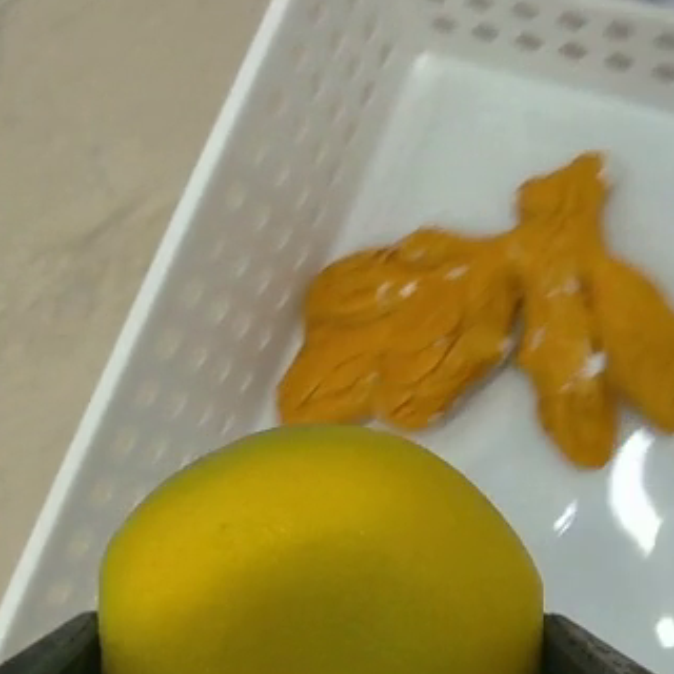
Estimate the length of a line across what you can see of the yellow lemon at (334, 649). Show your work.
Real size ≈ 5.6 cm
Endpoints: (102, 649), (538, 649)
Size in pixels = 538 - 102 = 436 px
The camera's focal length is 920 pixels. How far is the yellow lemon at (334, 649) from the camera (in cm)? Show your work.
Distance = focal length * real size / size in pixels = 920 * 5.6 / 436 = 11.8 cm
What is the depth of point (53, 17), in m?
0.38
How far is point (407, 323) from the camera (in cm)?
28.2
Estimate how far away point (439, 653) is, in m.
0.11
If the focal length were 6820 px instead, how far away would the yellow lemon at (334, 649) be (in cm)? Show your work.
Distance = focal length * real size / size in pixels = 6820 * 5.6 / 436 = 87.6 cm
